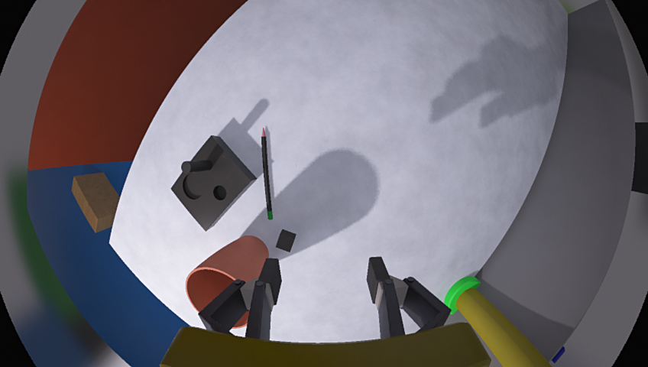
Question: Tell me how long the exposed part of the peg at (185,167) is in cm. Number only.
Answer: 6

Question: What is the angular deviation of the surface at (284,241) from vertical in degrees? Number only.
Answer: 90

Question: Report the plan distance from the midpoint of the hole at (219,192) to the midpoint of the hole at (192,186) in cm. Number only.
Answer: 5

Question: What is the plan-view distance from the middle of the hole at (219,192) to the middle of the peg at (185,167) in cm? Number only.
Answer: 4

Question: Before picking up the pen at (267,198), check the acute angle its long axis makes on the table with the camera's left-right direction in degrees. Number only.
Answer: 87

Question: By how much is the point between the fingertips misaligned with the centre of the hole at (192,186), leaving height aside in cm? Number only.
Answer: 20

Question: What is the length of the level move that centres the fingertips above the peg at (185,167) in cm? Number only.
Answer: 18

